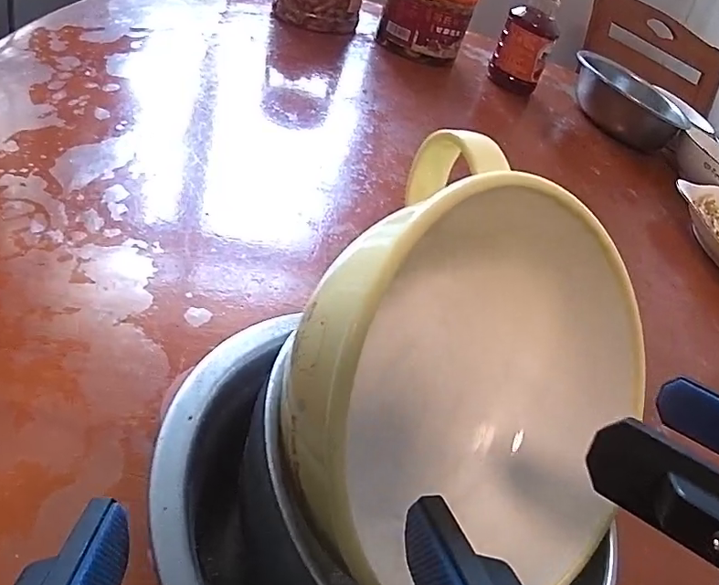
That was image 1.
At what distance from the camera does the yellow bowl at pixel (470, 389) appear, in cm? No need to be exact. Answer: 16
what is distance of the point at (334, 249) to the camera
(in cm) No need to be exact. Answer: 32
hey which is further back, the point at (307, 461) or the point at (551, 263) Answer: point at (551, 263)
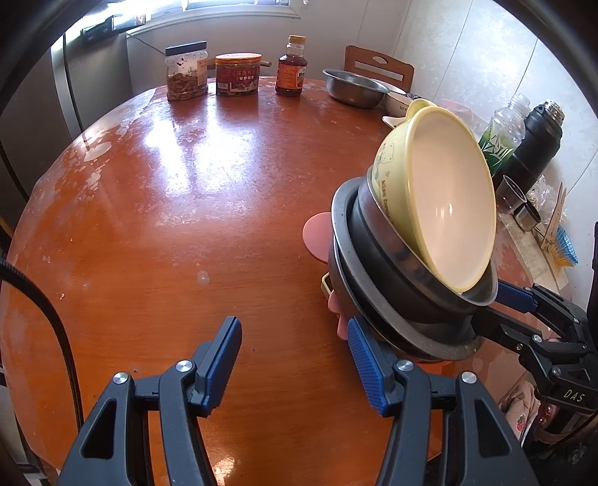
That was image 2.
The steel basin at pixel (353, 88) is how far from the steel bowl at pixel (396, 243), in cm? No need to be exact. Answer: 48
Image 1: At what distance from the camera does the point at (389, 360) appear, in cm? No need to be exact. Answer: 14
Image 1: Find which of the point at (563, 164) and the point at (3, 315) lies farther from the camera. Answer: point at (563, 164)
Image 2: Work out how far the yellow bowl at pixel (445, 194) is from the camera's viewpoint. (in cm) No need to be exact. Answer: 14
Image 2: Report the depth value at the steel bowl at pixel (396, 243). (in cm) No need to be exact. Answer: 10
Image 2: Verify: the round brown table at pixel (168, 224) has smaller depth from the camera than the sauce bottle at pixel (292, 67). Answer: Yes.
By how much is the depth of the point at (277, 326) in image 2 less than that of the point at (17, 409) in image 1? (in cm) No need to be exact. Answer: 3
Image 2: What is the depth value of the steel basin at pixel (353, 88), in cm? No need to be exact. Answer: 39
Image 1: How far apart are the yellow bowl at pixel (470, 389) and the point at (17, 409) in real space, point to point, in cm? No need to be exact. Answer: 18
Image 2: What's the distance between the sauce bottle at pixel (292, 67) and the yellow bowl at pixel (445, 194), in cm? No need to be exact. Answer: 43
